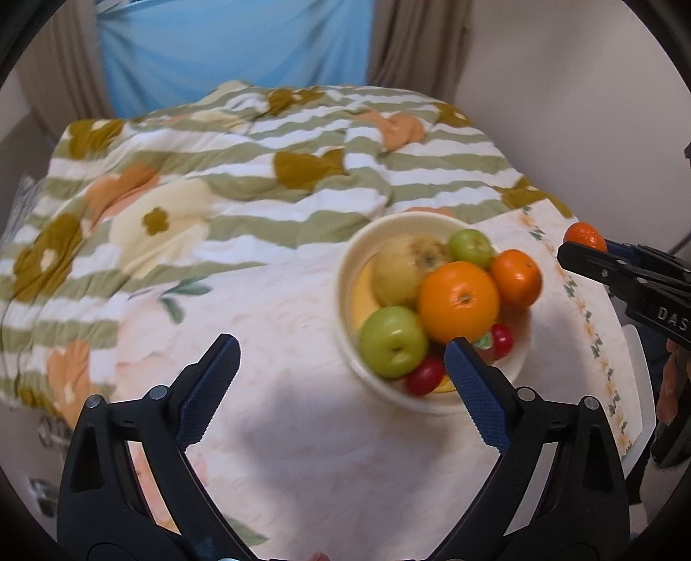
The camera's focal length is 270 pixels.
nearest to cam (the surface at (366, 212)|the surface at (312, 436)) = surface at (312, 436)
viewer distance to the surface at (458, 465) (mm) = 167
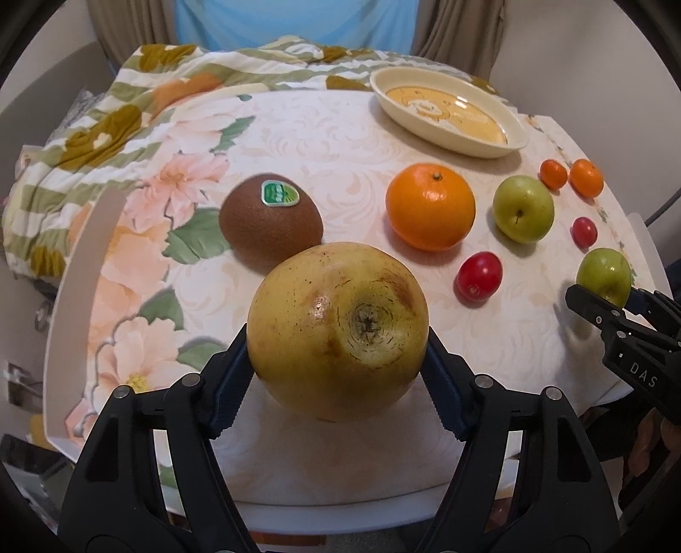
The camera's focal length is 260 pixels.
nearest to cam (the large orange seen at (430, 206)|the yellowish apple seen at (337, 328)) = yellowish apple
viewer distance to the kiwi seen at (271, 221) (mm) = 129
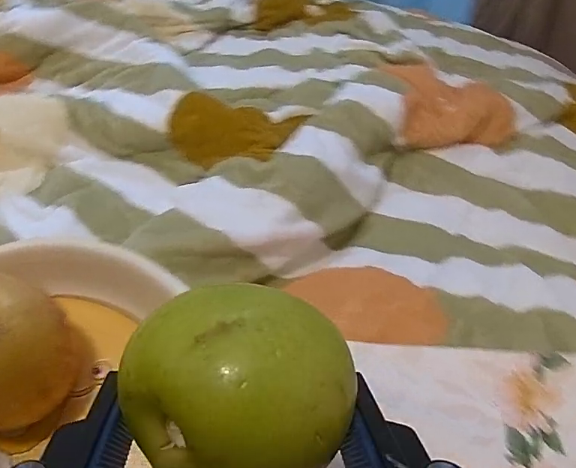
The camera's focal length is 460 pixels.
nearest to cam (the green apple seen at (237, 397)|the surface at (568, 464)) = green apple seen at (237, 397)
viewer distance to the bed seen at (569, 409) (mm) = 202
